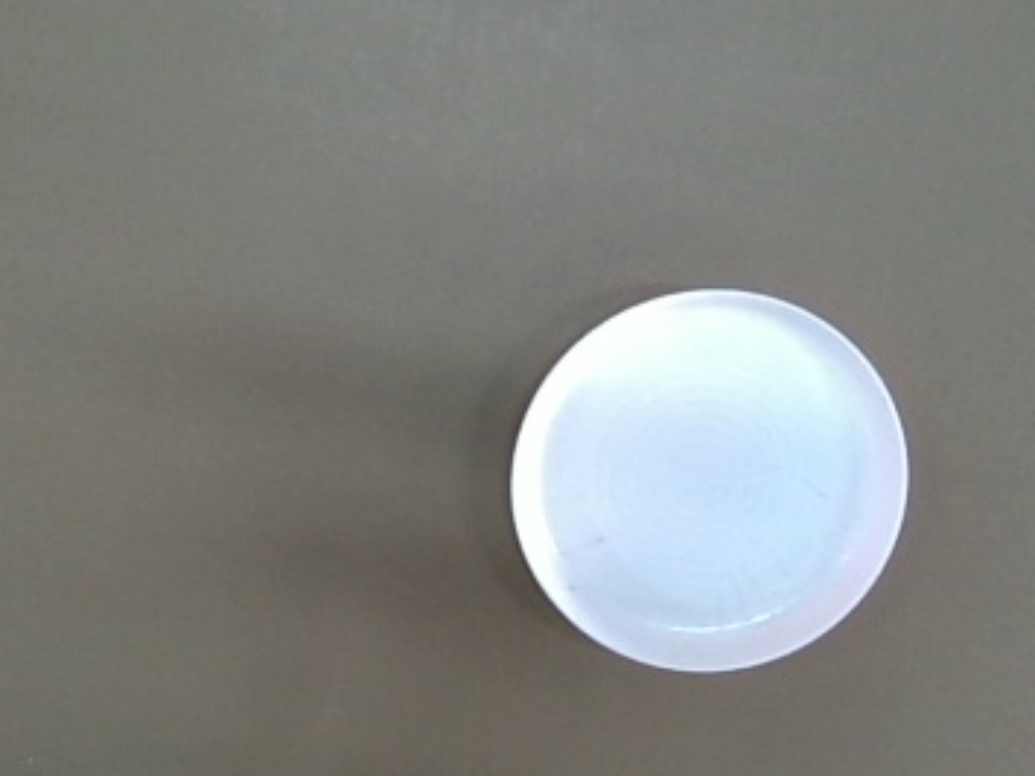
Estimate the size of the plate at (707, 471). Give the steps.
Actual span ≈ 18.5 cm
Edge pixels: (570, 620), (849, 342)
Span in pixels = √((849 - 570)² + (620 - 342)²) = 394 px
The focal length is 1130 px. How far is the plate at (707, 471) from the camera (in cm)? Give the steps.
Depth = focal length · actual span / span in pixels = 1130 · 18.5 / 394 = 53.1 cm
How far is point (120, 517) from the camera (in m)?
0.562
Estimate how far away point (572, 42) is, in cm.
51.4
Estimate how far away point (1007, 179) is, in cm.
51.8
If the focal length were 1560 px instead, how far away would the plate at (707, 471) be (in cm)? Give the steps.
Depth = focal length · actual span / span in pixels = 1560 · 18.5 / 394 = 73.2 cm
